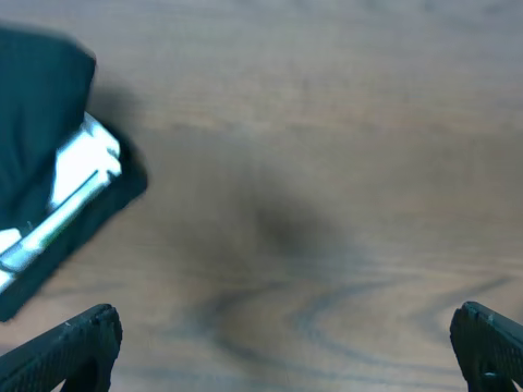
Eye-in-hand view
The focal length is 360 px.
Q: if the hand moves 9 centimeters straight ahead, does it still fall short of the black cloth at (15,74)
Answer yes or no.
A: yes
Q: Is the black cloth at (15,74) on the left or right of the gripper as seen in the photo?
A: left
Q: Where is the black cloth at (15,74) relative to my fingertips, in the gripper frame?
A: left 20.2 centimeters, up 3.9 centimeters, forward 20.2 centimeters
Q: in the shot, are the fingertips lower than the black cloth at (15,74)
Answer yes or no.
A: yes
